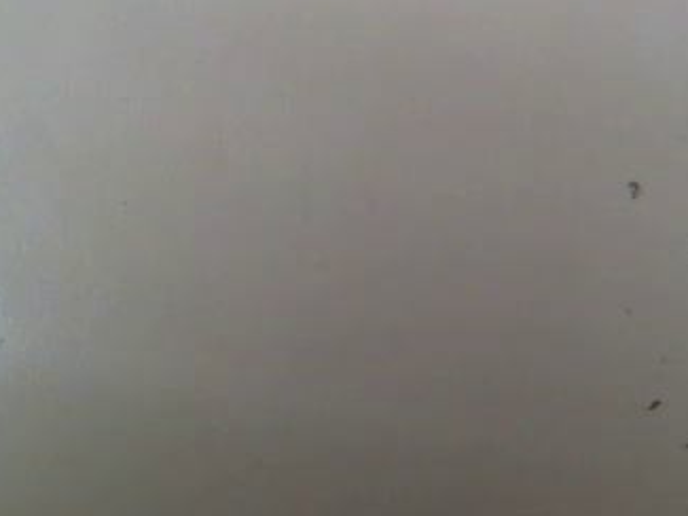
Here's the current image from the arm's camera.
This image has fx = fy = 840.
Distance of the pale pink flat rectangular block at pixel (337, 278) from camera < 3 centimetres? No.
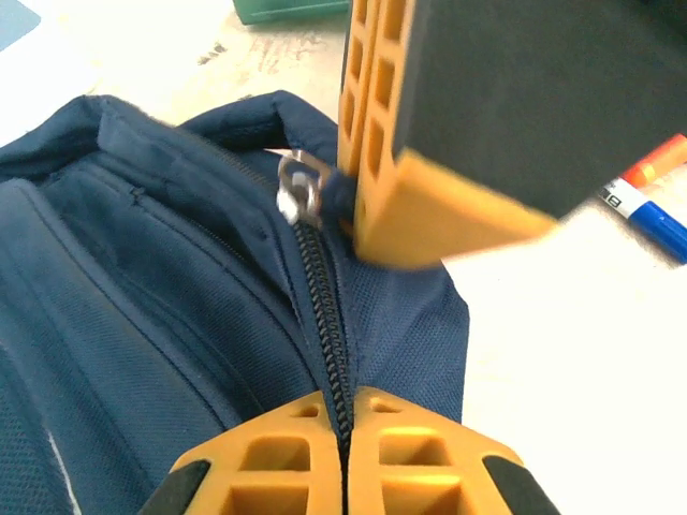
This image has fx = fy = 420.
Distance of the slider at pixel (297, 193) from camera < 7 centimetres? No.
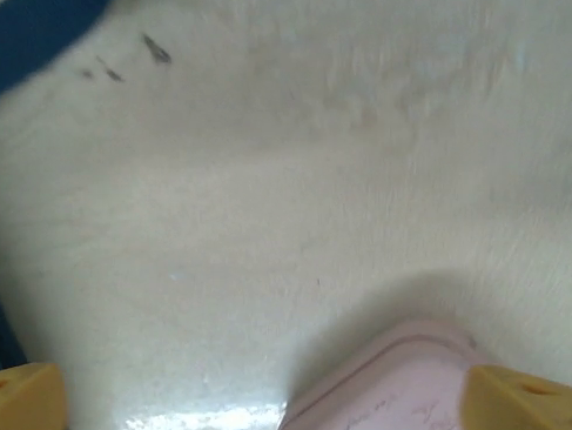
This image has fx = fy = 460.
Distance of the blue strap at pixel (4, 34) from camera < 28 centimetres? Yes.
